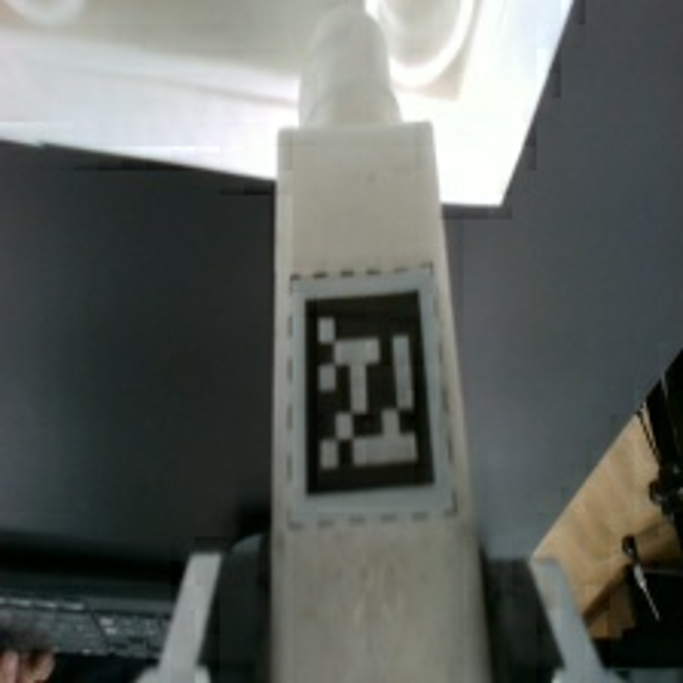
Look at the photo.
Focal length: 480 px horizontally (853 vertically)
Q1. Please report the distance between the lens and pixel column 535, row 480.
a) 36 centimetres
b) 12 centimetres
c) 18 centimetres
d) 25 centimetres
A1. a)

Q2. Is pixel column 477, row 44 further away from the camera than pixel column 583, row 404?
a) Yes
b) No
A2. b)

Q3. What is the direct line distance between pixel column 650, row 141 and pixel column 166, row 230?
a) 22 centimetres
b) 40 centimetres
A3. a)

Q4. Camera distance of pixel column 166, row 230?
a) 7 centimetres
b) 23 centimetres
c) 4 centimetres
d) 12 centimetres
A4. b)

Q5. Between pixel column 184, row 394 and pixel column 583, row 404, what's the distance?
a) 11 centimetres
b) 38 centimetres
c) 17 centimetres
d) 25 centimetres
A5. d)

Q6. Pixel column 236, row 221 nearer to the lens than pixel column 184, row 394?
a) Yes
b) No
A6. a)

